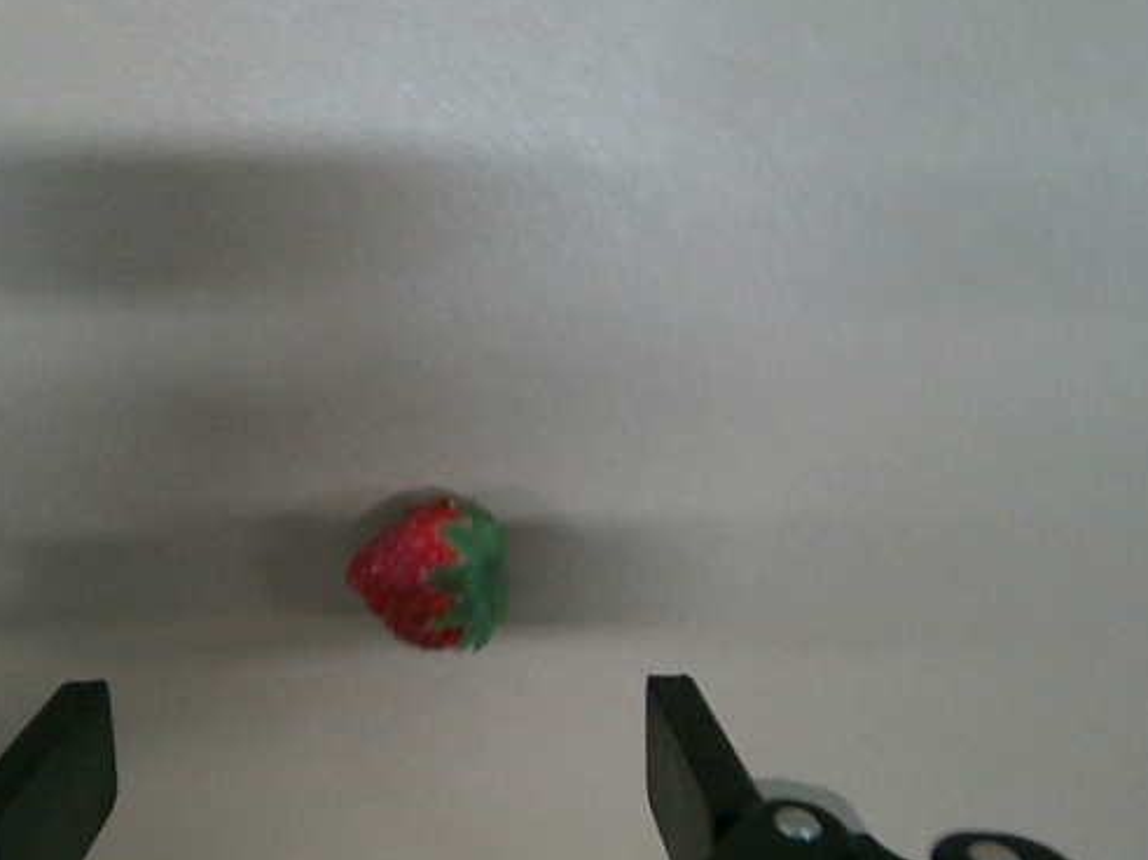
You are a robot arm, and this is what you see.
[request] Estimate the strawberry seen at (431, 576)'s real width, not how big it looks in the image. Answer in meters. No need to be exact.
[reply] 0.03 meters.
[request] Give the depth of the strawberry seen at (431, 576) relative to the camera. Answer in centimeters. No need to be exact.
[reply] 19 centimeters.
